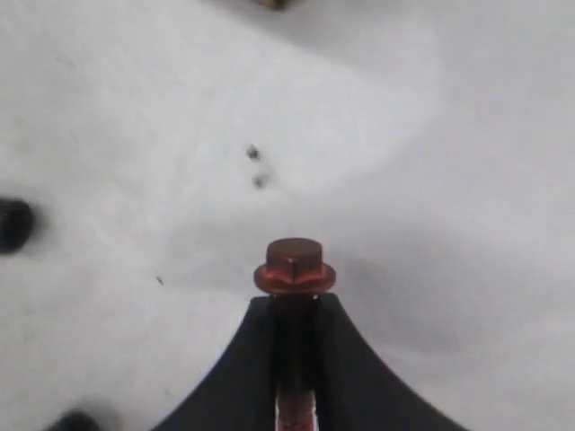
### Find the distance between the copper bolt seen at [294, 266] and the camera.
About 97 mm from the camera.

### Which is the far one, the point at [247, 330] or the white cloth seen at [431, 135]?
It would be the white cloth seen at [431, 135].

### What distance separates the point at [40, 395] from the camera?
I'd say 163 mm.

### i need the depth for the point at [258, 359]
Approximately 87 mm.

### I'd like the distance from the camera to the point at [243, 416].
70 mm, roughly.

